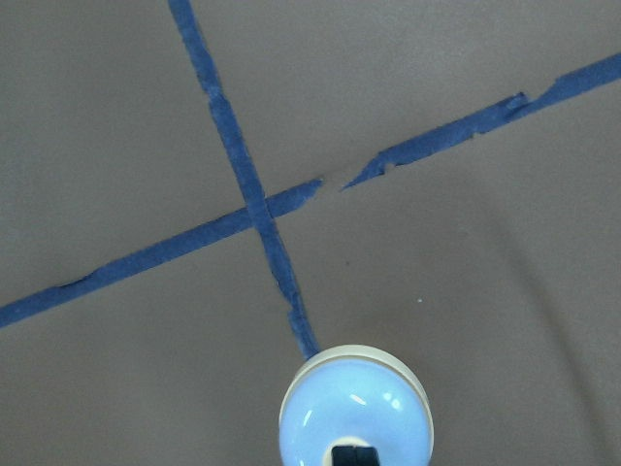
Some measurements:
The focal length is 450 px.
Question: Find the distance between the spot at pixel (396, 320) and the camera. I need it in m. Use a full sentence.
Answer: From where the picture was taken, the spot at pixel (396, 320) is about 0.200 meters away.

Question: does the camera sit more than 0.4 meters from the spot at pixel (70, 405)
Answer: No

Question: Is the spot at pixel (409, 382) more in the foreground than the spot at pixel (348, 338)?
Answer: Yes

